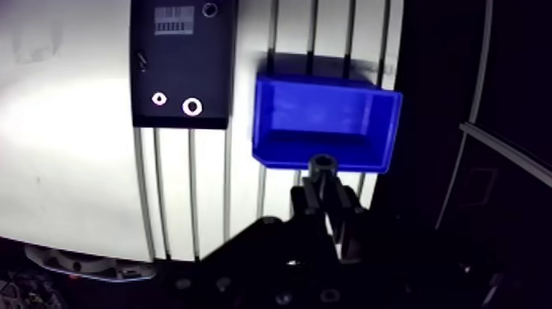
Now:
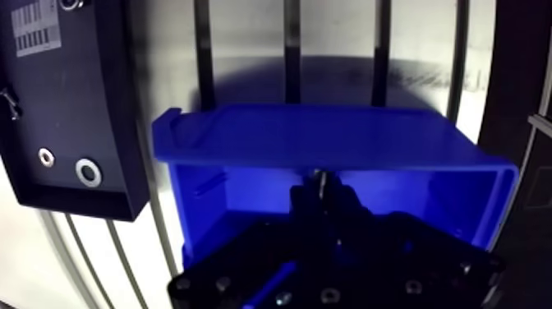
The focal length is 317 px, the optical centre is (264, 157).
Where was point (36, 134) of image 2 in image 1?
[155, 83]
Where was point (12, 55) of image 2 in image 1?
[150, 33]
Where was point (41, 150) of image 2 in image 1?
[156, 94]
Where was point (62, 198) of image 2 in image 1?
[168, 121]
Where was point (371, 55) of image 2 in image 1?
[343, 56]
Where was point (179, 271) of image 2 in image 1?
[232, 175]
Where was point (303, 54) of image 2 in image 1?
[315, 54]
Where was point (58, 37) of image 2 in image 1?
[191, 28]
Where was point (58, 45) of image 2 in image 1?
[190, 32]
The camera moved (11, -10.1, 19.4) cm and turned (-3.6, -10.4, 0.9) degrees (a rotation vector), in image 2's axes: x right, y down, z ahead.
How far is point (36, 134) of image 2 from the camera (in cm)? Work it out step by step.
Match in image 1: (155, 83)
Lens distortion: too large to triangulate
Depth ~ 20.1 cm
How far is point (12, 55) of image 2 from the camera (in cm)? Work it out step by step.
Match in image 1: (150, 33)
Lens distortion: too large to triangulate
Depth ~ 17.2 cm
